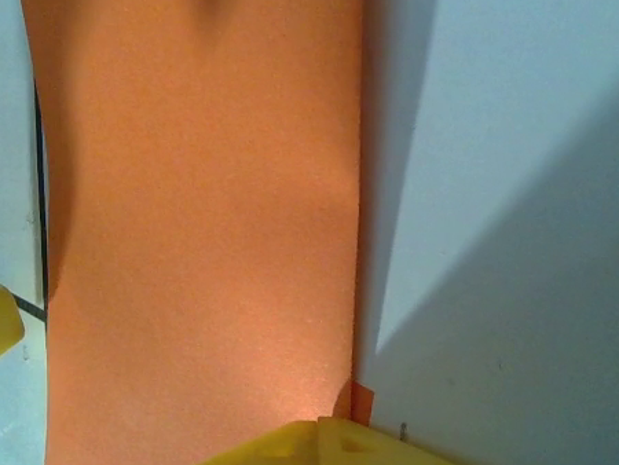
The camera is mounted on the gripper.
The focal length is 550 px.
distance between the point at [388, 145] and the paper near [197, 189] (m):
0.043
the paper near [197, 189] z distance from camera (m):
0.107
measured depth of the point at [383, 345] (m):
0.085
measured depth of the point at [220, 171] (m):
0.102
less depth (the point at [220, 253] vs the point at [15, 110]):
point at [220, 253]
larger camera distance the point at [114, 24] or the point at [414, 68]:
point at [114, 24]
